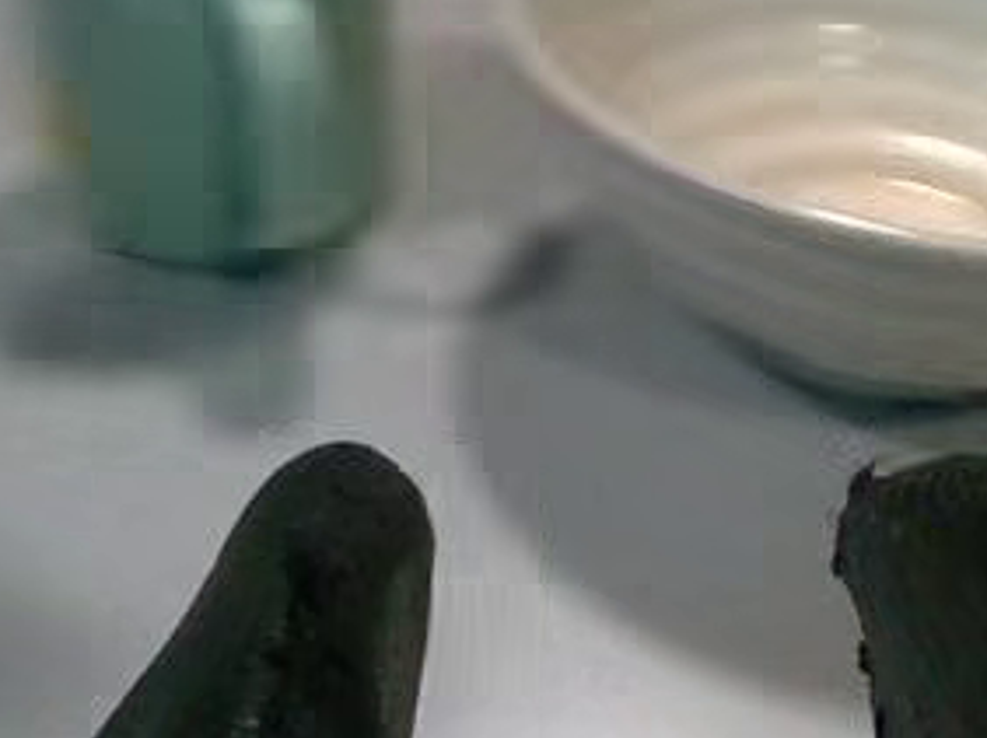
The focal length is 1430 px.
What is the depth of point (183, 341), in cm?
28.4
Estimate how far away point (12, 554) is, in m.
0.24
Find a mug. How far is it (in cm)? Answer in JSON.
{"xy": [183, 1], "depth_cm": 25.4}
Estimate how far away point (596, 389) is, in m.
0.28
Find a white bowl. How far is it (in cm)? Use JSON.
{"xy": [964, 99], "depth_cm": 31.5}
